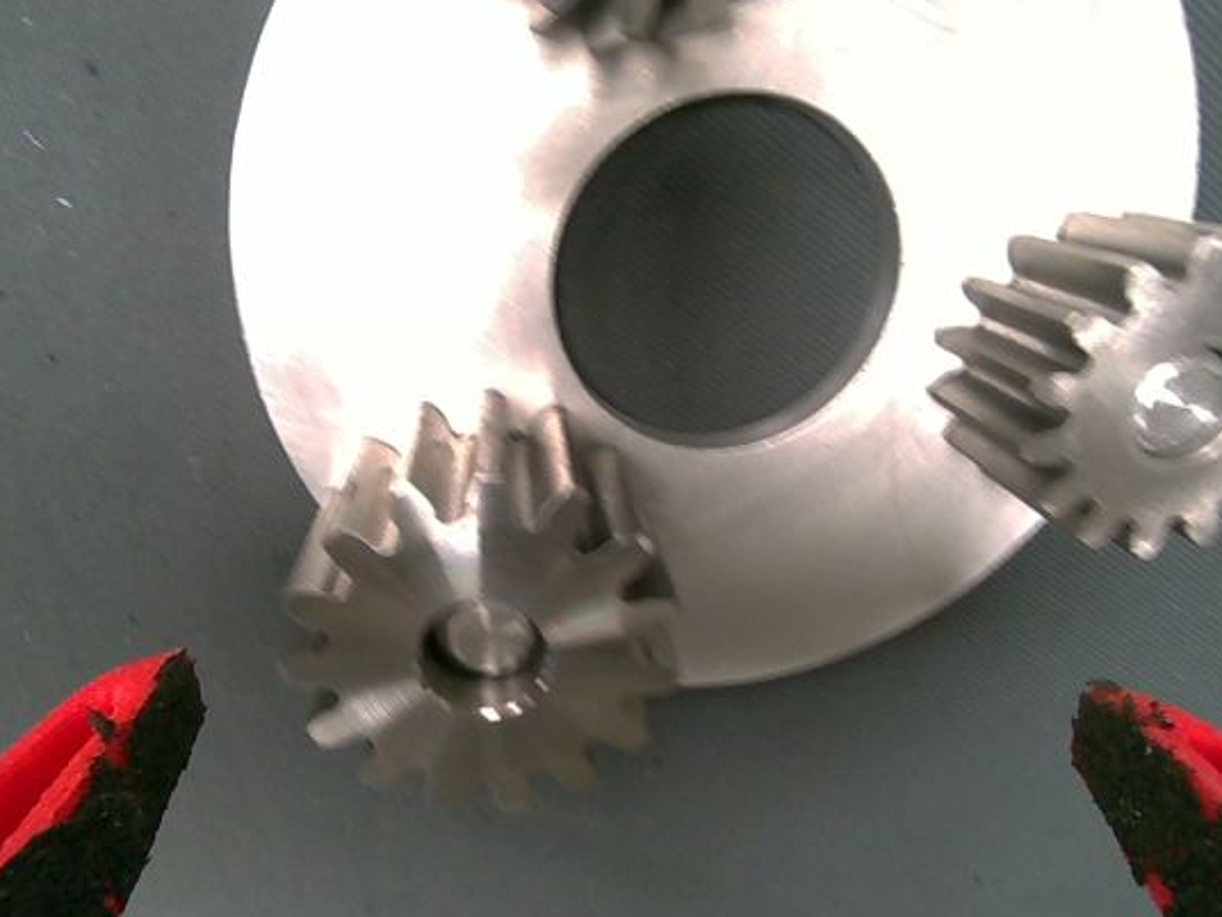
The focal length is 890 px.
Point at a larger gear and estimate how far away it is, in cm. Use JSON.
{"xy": [479, 582], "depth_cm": 10.5}
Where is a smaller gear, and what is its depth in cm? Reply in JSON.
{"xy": [1106, 395], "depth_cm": 10.8}
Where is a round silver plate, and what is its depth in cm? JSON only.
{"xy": [1011, 76], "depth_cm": 12.1}
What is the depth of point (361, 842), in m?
0.176
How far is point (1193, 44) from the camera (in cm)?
12.6
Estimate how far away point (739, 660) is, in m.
0.158
